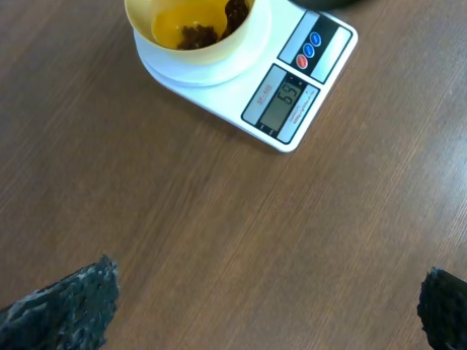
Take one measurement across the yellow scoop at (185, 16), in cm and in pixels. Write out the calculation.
Real size ≈ 6.8 cm
Endpoints: (154, 16), (225, 16)
Size in the image = 225 - 154 = 71 px
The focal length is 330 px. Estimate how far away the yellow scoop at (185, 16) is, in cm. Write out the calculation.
Distance = focal length * real size / size in the image = 330 * 6.8 / 71 = 31.6 cm
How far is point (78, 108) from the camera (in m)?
0.365
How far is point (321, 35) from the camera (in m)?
0.342
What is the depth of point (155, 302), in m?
0.316
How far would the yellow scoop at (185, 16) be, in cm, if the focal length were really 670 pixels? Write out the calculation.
Distance = focal length * real size / size in the image = 670 * 6.8 / 71 = 64.2 cm
